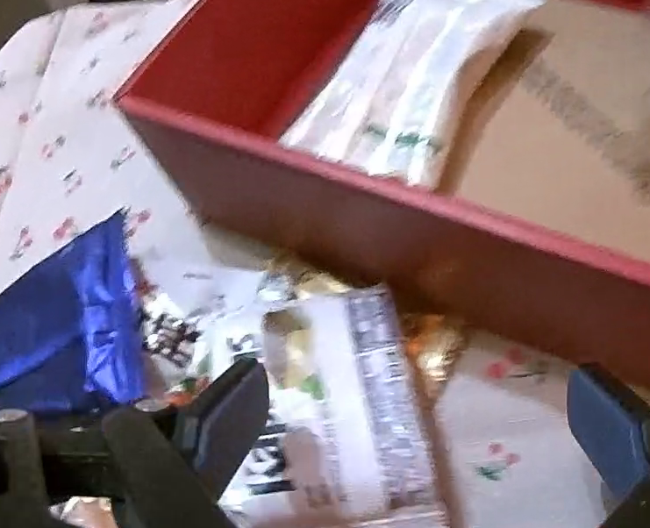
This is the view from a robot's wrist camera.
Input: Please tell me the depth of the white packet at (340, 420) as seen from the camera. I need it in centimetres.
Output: 17.6 centimetres
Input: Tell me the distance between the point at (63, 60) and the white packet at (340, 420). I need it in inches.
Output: 11.0 inches
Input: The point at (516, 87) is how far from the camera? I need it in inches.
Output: 10.1 inches
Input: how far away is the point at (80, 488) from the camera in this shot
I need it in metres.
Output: 0.089 metres
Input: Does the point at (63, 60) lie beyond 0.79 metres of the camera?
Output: no
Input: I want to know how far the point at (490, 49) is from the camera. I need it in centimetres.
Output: 24.4 centimetres
